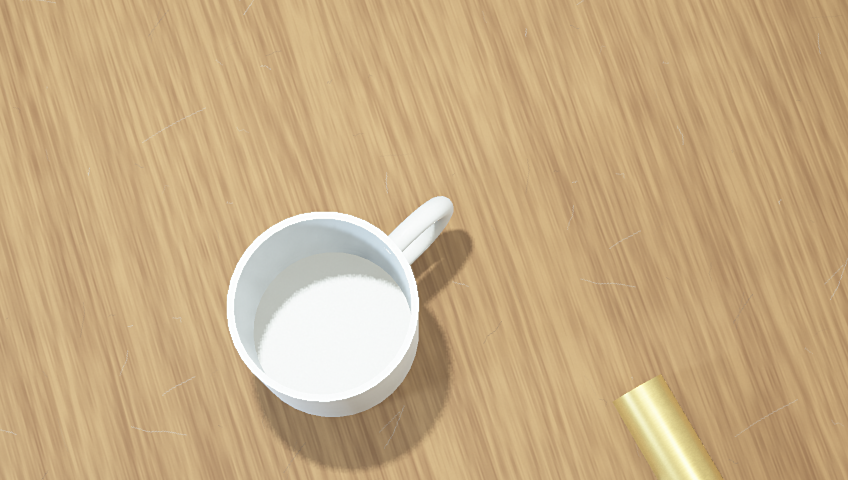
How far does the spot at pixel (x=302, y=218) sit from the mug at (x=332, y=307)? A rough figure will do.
9 cm
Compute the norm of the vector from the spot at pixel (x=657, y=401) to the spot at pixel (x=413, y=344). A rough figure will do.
12 cm
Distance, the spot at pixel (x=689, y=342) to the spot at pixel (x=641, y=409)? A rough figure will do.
5 cm
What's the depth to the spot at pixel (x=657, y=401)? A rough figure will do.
74 cm
